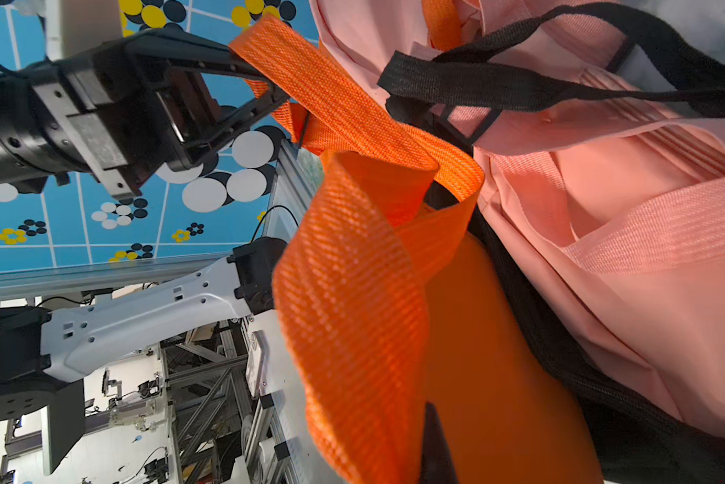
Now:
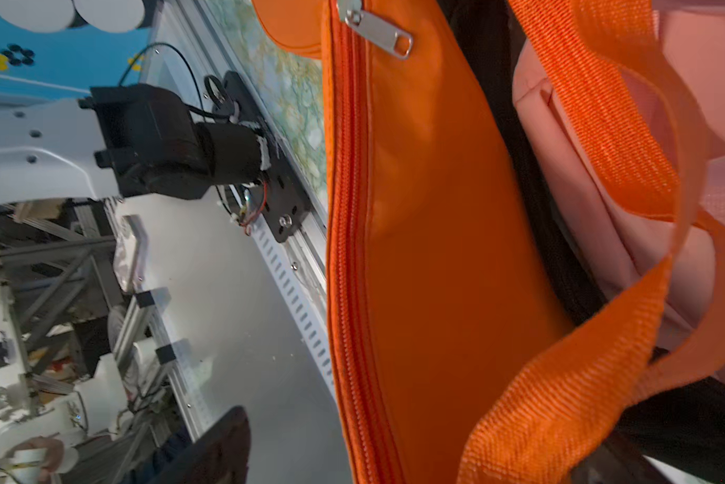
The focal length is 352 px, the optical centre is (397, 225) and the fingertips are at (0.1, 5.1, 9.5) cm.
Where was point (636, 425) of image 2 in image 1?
[618, 461]
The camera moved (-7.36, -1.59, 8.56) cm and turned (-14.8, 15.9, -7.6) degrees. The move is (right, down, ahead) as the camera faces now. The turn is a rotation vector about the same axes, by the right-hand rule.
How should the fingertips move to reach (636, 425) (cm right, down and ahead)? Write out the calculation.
In image 1: (618, 461)
Lens distortion: small
Without the rotation = (618, 461) rotated by (14.8, -15.9, 7.6) degrees = (462, 345)
Parallax in x = 462 − 636 = -174 px
Pixels from centre = 462 − 397 = 65 px
Depth = (focal length × move right − pixels from centre × move ahead) / parallax = (352 × (-7.36) − 65 × 8.56) / (-174) = (-2590.72 − 556.4) / (-174) = -3147.12 / (-174) = 18.1 cm
Right of the camera ≈ 12.2 cm
Down from the camera ≈ 9.6 cm
From the fingertips = (right, down, depth) − fingertips = (12.2, 9.6, 18.1) − (0.1, 5.1, 9.5) = (12.1, 4.5, 8.6) cm
Between the fingers? no
